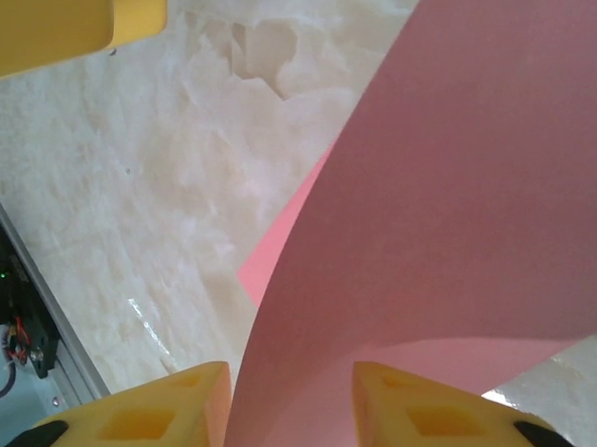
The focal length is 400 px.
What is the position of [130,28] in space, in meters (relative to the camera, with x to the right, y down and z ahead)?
(-0.043, -0.049, 0.100)

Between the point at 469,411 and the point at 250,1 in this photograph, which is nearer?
the point at 469,411

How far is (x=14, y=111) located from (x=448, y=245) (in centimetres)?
41.2

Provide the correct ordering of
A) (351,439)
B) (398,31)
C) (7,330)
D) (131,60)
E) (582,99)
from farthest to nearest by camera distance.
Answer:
(7,330), (131,60), (351,439), (398,31), (582,99)

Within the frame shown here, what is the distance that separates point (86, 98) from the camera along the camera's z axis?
0.883 feet

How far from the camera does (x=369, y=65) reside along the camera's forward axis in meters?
0.13

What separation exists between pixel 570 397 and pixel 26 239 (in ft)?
1.47

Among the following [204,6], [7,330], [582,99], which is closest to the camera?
[582,99]

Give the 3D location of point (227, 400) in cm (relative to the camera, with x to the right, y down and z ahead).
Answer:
(-1.7, 4.1, 9.1)

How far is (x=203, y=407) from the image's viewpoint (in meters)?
0.07

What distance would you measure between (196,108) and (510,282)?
0.512 ft

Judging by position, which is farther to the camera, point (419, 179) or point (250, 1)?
point (250, 1)

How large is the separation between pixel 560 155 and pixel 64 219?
0.34 meters

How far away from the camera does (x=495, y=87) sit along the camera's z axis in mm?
110

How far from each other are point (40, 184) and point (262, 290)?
275 millimetres

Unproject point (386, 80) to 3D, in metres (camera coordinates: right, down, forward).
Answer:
(0.029, -0.047, 0.130)

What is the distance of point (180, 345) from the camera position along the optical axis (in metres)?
0.23

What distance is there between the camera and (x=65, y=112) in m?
0.29

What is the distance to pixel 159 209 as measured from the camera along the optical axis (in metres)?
0.23

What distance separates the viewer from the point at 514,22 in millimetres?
106

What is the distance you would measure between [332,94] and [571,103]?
0.240ft

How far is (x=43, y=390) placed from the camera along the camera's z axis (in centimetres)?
39.3

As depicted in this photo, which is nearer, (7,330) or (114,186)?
(114,186)
